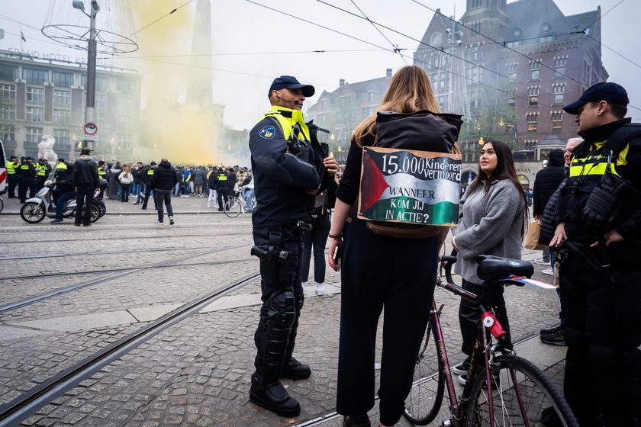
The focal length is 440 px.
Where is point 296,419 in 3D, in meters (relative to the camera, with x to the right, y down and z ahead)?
(-0.15, 1.26, 2.69)

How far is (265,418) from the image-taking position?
2686 mm

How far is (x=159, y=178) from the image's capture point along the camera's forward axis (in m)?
12.2

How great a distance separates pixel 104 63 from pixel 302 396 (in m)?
64.4

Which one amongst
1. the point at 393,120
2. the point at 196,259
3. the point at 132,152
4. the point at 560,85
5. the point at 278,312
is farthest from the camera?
the point at 132,152

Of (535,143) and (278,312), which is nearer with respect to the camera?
(278,312)

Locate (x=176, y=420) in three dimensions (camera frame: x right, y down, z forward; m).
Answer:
(-0.85, 1.23, 2.61)

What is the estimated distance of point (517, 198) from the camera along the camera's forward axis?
3.30 metres

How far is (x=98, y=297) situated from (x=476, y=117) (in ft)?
162

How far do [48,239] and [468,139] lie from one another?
159ft

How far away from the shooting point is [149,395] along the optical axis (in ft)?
9.48

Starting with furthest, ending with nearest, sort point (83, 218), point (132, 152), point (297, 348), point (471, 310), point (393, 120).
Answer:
point (132, 152) → point (83, 218) → point (297, 348) → point (471, 310) → point (393, 120)

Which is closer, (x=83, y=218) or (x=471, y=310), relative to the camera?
(x=471, y=310)

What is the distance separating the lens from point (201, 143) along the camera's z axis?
60.2 metres

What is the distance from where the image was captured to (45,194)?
1225cm

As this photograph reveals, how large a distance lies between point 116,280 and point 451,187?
5.11 meters

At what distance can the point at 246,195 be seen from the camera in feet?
60.7

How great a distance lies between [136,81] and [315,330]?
68.8m

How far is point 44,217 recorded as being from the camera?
1230 cm

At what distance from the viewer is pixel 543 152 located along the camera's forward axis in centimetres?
4950

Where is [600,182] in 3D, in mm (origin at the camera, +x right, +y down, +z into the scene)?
(1581, -174, 2488)

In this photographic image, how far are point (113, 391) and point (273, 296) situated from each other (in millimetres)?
1259

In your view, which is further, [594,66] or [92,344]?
[594,66]
